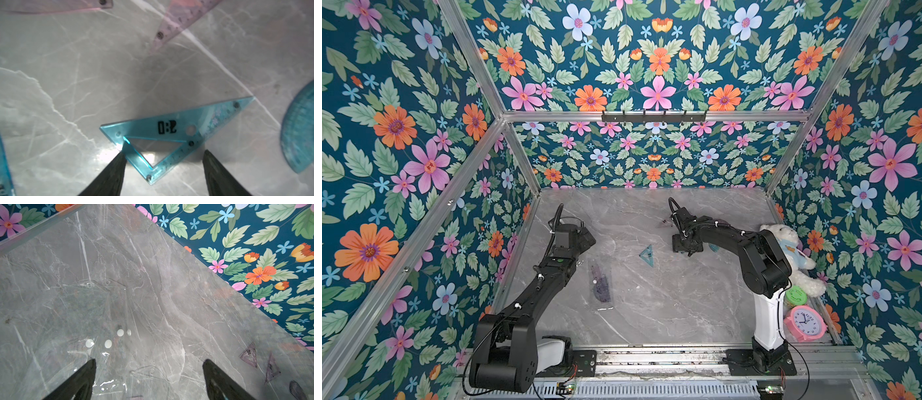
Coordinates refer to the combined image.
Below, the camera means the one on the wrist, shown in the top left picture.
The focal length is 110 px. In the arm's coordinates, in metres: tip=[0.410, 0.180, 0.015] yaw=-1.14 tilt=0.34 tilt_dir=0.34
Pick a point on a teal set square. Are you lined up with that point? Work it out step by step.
Teal set square: at (170, 130)
Where the gripper would land: (162, 156)
Gap right in the image ≈ 0.007 m
Gap up in the image ≈ 0.022 m
Image right, in the arm's axes = (cos(yaw), sin(yaw)) = (cos(-1.14), sin(-1.14)) = (0.418, -0.909)
Image up, in the arm's axes = (-sin(yaw), cos(yaw)) = (0.909, 0.418)
Move = gap right * image right + gap up * image up = 0.007 * (0.418, -0.909) + 0.022 * (0.909, 0.418) = (0.023, 0.003) m
Goal = tip + move = (0.410, 0.180) + (0.023, 0.003) = (0.433, 0.183) m
Length of the move = sqrt(0.023^2 + 0.003^2) = 0.023 m
Lined up (within 0.02 m)? 0.023 >= 0.02, so no
